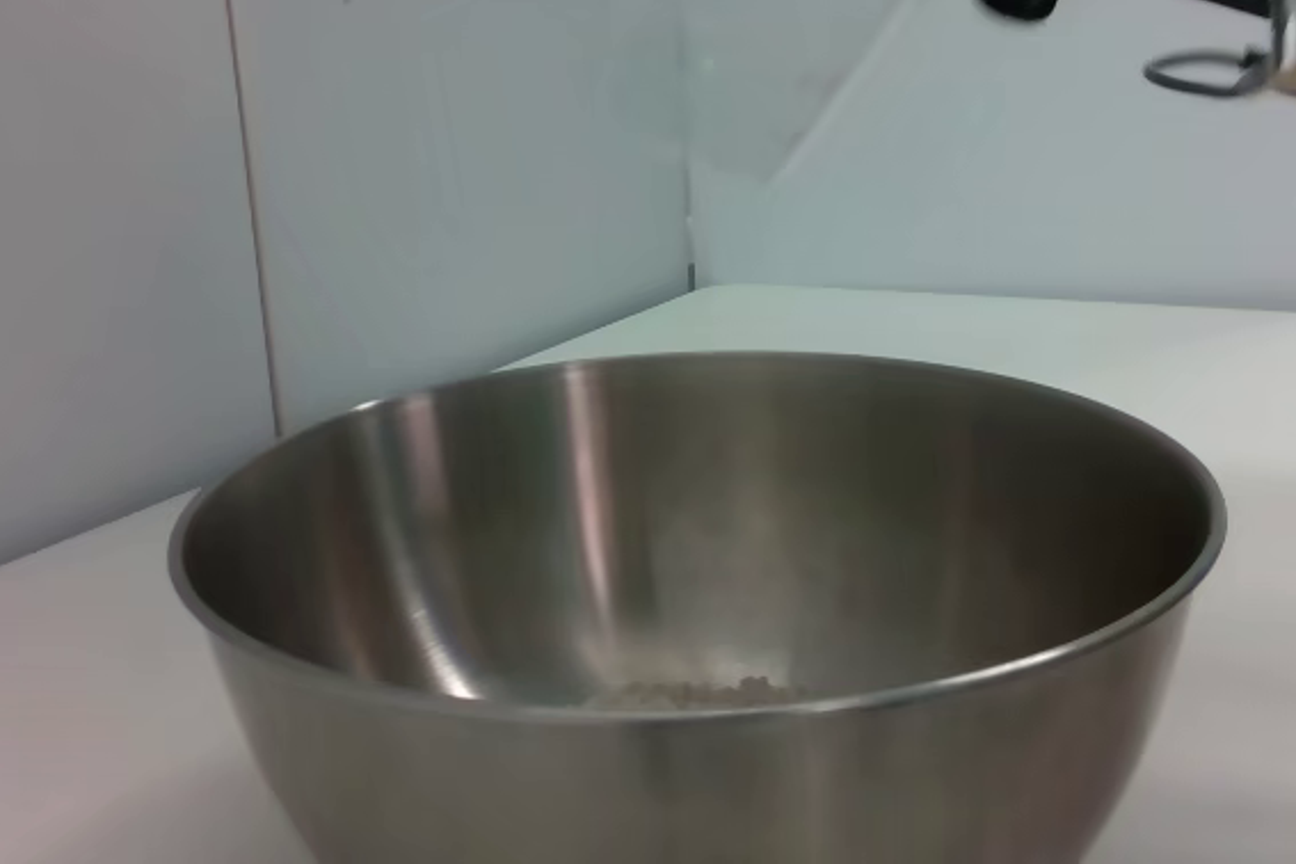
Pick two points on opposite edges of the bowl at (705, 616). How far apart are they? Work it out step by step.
Real span ≈ 17.6 cm
Edges: (188, 608), (1187, 608)
Span in the image = 1187 - 188 = 999 px
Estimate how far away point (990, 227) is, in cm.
88.8
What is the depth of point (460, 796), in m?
0.223
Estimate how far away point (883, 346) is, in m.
0.786
